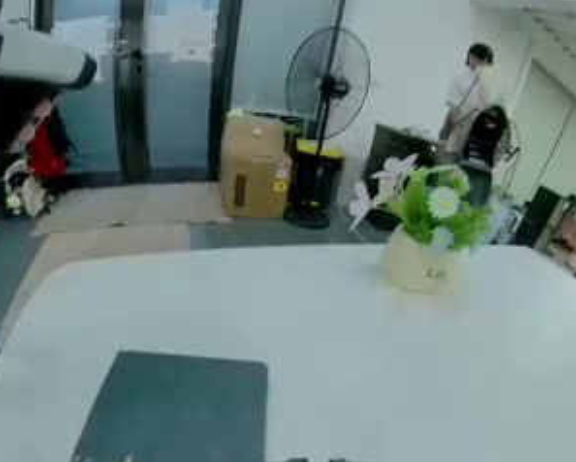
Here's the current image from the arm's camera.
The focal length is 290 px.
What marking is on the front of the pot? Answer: It has a short word in dark, script-like lettering.
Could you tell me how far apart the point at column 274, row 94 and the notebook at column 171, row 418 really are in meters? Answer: Roughly 3.033m.
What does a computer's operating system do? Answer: It manages the hardware and lets other programs run.
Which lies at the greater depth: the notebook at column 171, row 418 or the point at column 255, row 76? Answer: The point at column 255, row 76.
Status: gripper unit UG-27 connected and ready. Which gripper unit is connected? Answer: UG-27
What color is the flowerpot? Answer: Cream or pale yellow
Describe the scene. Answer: A white tabletop fills the foreground, with a dark flat rectangular item and a pot of flowers on it. Behind it are glass doors, cardboard boxes and a standing fan. A person in a light top stands in the background at the right.
